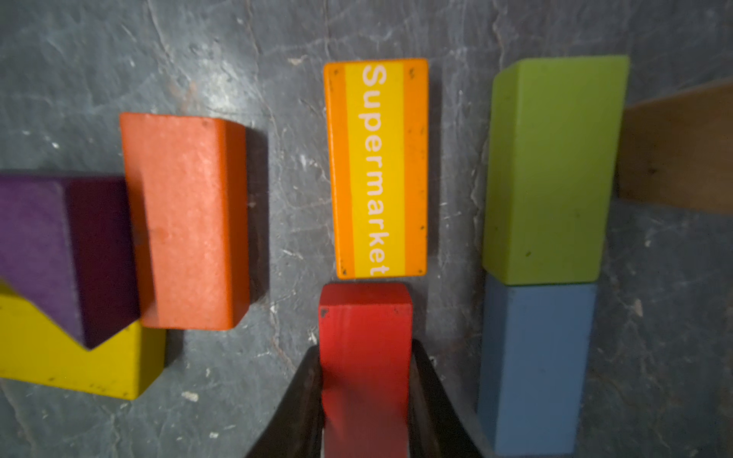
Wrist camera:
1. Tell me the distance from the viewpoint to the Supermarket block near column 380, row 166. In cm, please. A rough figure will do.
~7 centimetres
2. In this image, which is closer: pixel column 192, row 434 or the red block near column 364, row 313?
The red block near column 364, row 313
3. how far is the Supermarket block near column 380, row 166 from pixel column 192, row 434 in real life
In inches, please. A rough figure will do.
~5 inches
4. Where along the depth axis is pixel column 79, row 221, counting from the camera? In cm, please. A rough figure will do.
~6 centimetres
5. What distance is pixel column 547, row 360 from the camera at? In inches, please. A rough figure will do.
~3 inches
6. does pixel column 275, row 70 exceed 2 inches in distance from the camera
Yes
